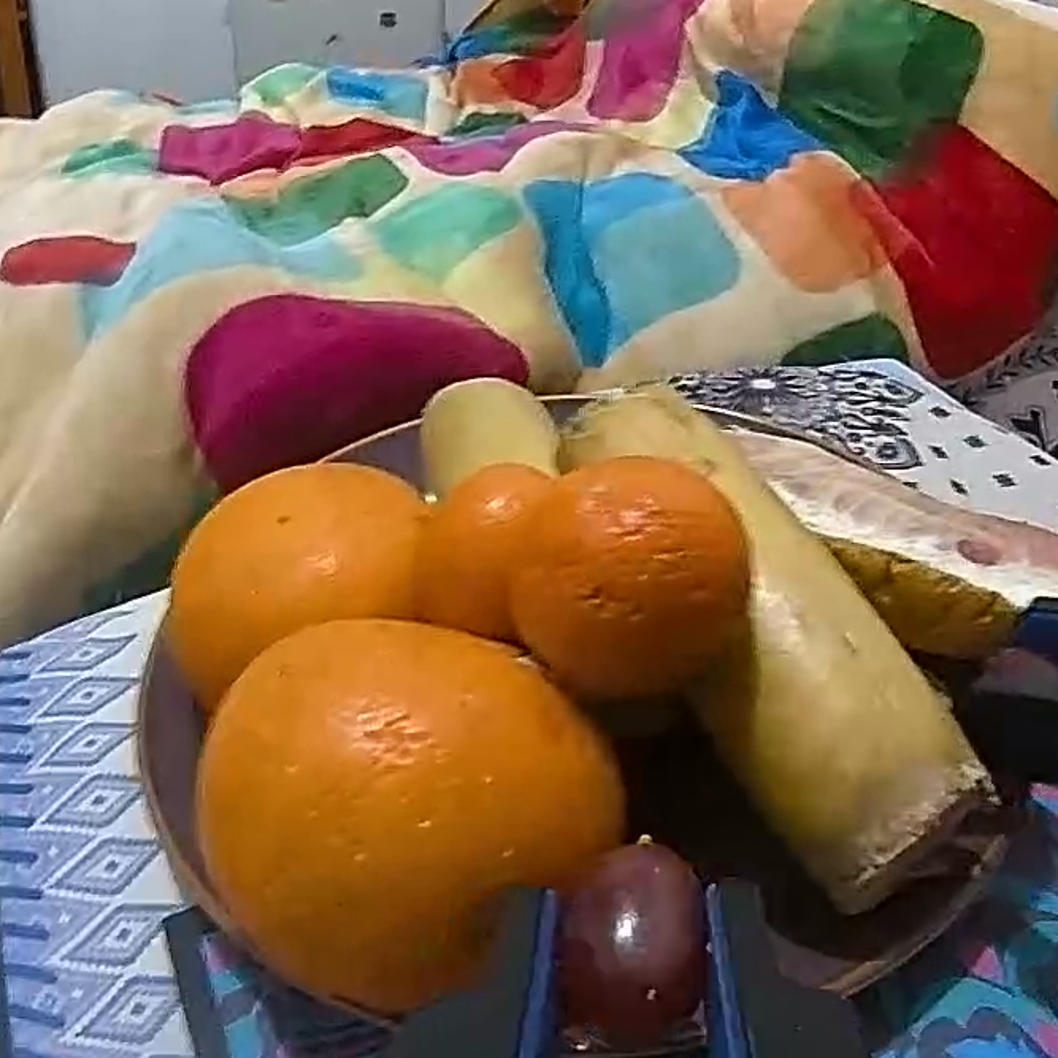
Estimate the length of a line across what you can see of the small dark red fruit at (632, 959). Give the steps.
Physical span ≈ 2.5 cm
Opposite edges: (632, 846), (632, 1049)
Span in the image = 1049 - 846 = 203 px
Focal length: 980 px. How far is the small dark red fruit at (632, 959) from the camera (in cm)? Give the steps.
Distance from the camera = focal length * physical span / span in the image = 980 * 2.5 / 203 = 12.1 cm
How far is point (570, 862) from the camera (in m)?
0.132
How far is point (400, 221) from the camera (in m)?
0.499
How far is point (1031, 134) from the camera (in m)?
0.512
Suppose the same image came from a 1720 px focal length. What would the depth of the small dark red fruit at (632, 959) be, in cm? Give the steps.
Distance from the camera = focal length * physical span / span in the image = 1720 * 2.5 / 203 = 21.2 cm
